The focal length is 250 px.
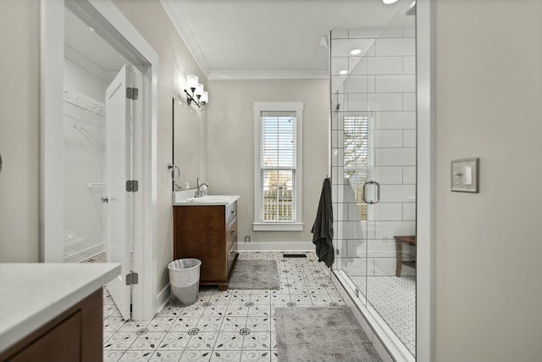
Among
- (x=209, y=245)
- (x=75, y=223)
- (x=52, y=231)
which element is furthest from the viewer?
(x=75, y=223)

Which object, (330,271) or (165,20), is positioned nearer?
(165,20)

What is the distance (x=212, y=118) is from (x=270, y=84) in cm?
102

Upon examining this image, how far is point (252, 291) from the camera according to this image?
2.45 meters

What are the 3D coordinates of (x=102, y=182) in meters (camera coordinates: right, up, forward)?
(-2.55, -0.03, 3.69)

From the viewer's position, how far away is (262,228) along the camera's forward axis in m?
3.68

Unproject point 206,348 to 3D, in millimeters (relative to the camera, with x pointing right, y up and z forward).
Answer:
(-424, -1097, 1603)

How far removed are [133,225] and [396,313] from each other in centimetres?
203

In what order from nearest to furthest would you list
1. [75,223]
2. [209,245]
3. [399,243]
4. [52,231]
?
[52,231], [399,243], [209,245], [75,223]

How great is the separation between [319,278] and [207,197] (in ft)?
5.41

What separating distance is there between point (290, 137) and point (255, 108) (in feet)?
2.24

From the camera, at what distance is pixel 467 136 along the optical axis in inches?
34.5

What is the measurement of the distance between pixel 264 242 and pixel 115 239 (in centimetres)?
212

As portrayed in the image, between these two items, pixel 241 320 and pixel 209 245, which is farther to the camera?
pixel 209 245

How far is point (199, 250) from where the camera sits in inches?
95.0

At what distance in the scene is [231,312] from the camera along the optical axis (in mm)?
2053

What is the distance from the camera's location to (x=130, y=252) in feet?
6.25

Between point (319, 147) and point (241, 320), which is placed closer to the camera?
point (241, 320)

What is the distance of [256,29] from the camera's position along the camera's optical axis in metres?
2.63

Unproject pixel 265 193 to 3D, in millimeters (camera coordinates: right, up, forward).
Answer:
(-84, -193, 3730)

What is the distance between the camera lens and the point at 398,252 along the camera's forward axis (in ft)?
6.23

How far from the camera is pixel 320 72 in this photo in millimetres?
3631

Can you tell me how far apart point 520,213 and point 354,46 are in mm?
2556
